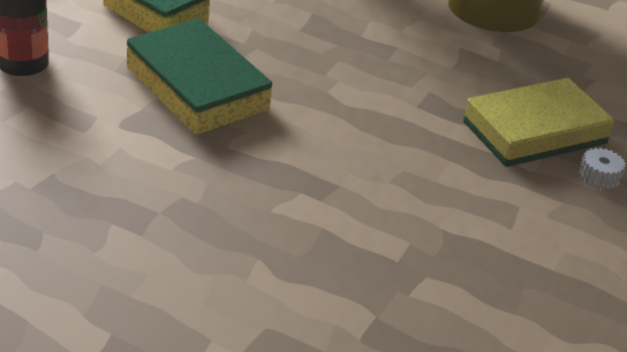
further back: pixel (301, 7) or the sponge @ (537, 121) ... Pixel (301, 7)
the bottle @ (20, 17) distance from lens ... 0.908 meters
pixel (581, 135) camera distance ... 0.929 meters
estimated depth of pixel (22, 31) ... 0.917 meters
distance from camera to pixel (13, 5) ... 0.902 meters
